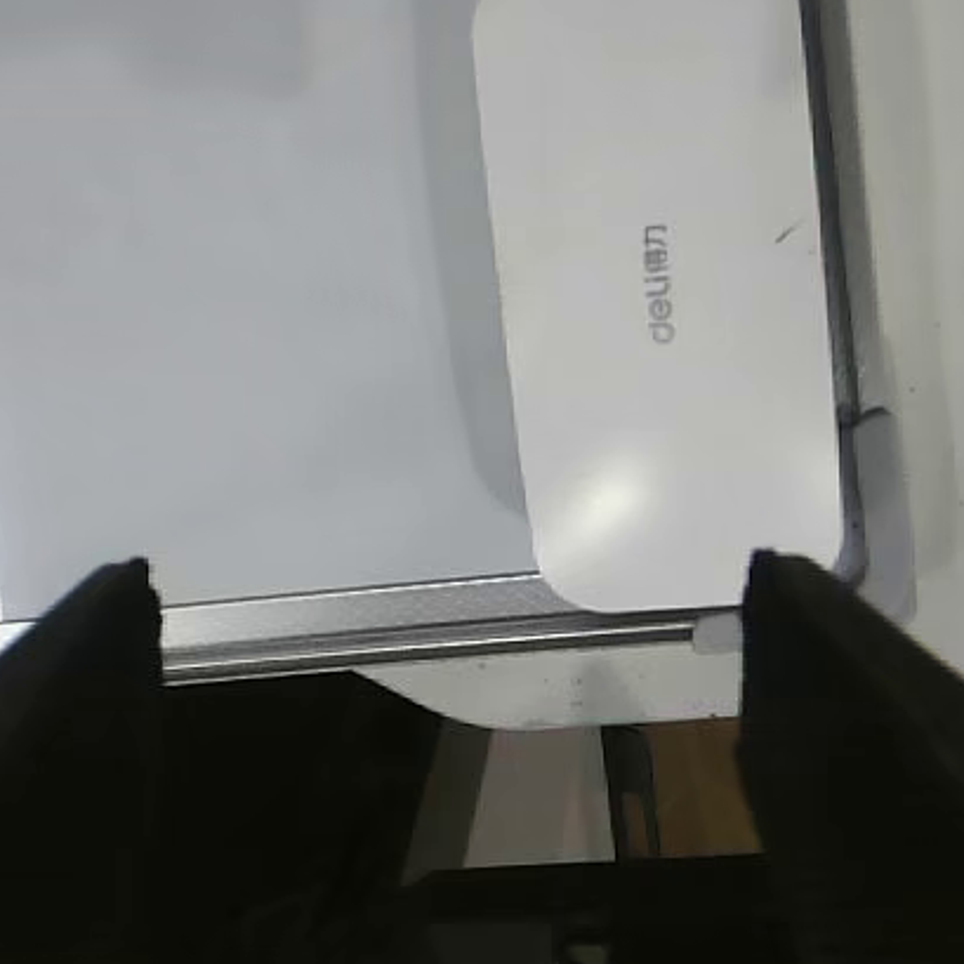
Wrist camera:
wrist cam up-down from the gripper's centerline to the eraser at (663, 258):
up 0.5 centimeters
the eraser at (663, 258) approach depth from fingertips:
10.9 centimeters
side offset from the fingertips to the eraser at (663, 258):
right 4.4 centimeters
